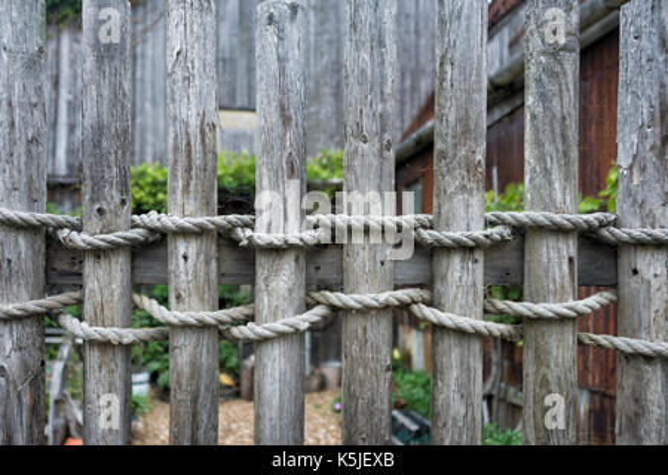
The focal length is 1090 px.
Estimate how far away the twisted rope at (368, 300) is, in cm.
136.7
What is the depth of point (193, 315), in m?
1.36
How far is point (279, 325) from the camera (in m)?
1.36
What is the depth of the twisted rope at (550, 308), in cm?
136.0
